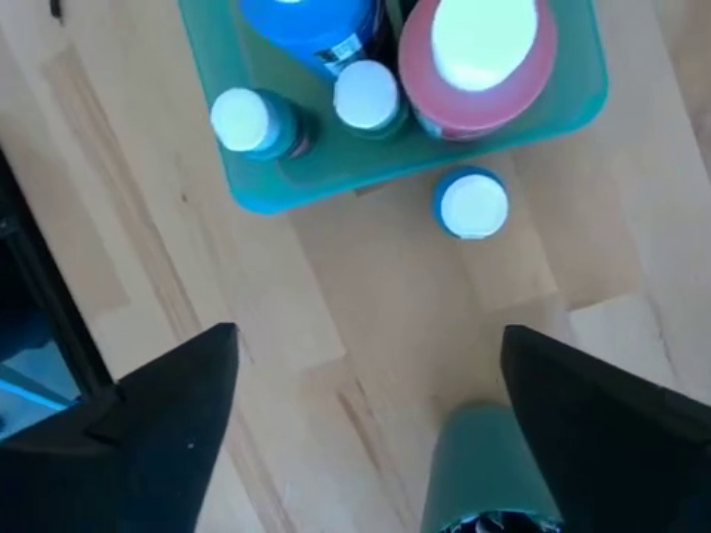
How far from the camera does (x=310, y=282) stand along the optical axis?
1.063 feet

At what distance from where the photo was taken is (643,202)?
283mm

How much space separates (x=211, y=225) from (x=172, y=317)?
7.7 cm

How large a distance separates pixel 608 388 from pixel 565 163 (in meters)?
0.24

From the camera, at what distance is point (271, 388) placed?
34.5cm

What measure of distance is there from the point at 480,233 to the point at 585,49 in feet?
0.34

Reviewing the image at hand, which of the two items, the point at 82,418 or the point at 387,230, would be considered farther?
the point at 387,230

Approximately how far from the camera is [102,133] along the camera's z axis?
0.33m

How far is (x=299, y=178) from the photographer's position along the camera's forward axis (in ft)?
1.00

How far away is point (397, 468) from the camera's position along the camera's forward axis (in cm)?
34.2

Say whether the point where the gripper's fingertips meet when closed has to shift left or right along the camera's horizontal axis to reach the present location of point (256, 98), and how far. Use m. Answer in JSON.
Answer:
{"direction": "left", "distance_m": 0.047}

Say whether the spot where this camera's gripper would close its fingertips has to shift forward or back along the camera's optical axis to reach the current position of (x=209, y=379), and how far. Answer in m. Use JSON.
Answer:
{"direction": "back", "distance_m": 0.025}

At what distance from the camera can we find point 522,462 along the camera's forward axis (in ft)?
0.78

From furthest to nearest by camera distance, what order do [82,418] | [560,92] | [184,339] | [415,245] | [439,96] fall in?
1. [184,339]
2. [415,245]
3. [560,92]
4. [439,96]
5. [82,418]

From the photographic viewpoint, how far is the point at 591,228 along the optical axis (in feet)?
0.95

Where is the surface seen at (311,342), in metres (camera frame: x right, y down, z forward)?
(-0.031, 0.053, 0.333)

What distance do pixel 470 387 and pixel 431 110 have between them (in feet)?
0.70

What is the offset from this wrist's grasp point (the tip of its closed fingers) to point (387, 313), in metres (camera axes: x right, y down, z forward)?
(0.016, 0.013, 0.210)

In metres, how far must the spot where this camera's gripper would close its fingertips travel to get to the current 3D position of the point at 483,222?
0.11

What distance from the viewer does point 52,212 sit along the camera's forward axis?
345 millimetres

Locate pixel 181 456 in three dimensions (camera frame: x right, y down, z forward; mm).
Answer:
(-27, 30, 74)

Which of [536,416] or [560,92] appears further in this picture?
[560,92]

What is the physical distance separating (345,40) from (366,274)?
0.17m

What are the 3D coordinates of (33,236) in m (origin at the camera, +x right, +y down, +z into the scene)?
(-0.246, -0.023, 0.352)

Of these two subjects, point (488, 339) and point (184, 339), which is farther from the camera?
point (184, 339)

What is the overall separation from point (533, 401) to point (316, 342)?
24.7 centimetres

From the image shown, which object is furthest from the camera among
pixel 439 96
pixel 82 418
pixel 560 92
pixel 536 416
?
pixel 560 92
